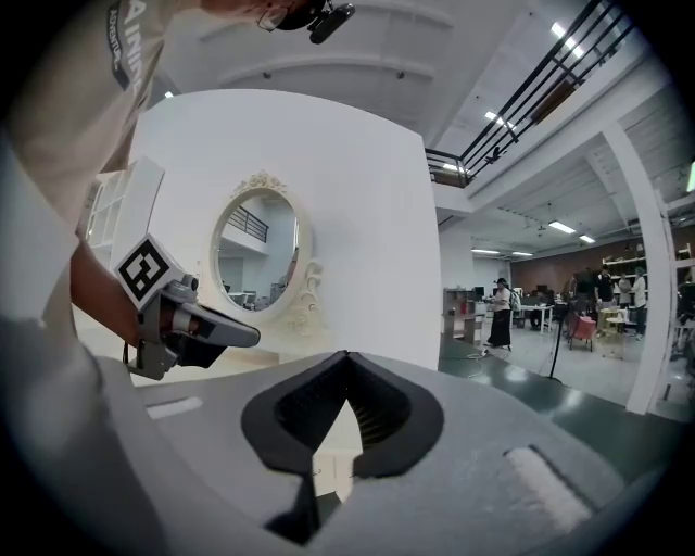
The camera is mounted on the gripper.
Give a pixel on a white wall, and its distance along the optical axis in cm.
<369, 217>, 71.3 centimeters
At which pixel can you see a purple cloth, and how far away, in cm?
I don't see any purple cloth in this image.
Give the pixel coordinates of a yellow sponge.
I can't find the yellow sponge in this picture.
What is the distance between the surface at <302, 354> and the surface at <209, 180>, measured point to point?
~100.1 centimeters.
